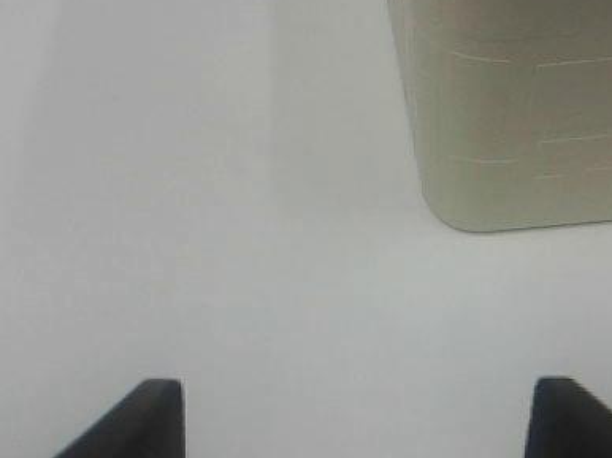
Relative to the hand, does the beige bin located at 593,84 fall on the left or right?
right
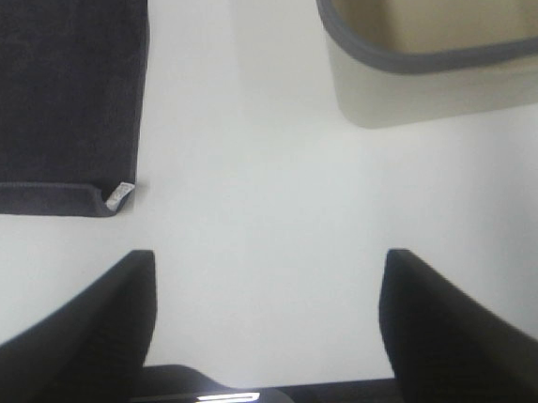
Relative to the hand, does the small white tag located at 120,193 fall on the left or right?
left
